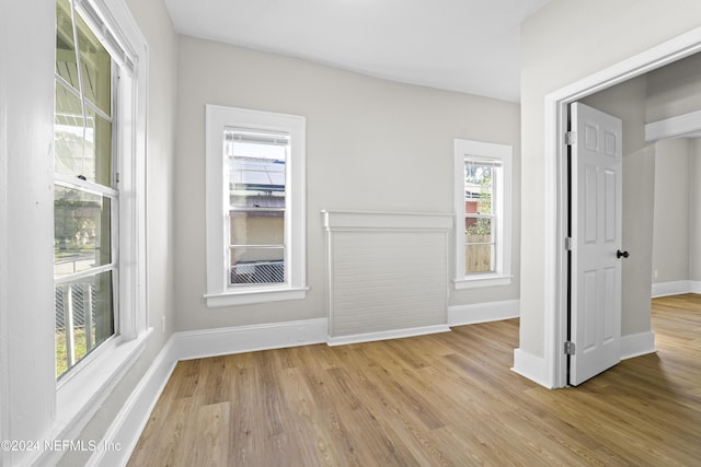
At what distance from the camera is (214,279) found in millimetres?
2863

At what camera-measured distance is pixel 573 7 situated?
2.15 m

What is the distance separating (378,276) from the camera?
3326mm

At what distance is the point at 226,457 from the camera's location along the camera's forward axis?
158cm

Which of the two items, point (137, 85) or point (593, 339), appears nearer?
point (137, 85)

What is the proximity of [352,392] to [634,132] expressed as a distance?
10.6 ft

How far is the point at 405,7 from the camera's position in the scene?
243 cm

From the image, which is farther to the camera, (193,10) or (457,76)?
(457,76)

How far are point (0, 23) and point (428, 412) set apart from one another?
7.93 feet

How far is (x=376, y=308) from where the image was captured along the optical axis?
10.8 ft

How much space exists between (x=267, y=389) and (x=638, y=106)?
3879 millimetres

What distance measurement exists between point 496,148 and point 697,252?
4.68m

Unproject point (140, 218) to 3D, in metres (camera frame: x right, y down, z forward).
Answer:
(-1.20, -0.09, 1.81)

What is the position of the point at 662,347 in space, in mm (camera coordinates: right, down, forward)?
(2969, 1085, 3012)

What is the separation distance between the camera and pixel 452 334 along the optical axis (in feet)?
11.4

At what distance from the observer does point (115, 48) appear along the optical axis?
1573mm

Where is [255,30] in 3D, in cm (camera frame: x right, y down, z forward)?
(-81, -174, 270)

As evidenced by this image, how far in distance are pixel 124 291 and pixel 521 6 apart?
332 centimetres

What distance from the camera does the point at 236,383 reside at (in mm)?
2338

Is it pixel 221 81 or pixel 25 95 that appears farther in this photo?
pixel 221 81

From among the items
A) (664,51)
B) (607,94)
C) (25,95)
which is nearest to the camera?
(25,95)

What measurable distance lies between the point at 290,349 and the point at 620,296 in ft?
9.55

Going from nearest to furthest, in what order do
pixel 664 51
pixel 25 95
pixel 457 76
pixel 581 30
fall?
pixel 25 95 → pixel 664 51 → pixel 581 30 → pixel 457 76
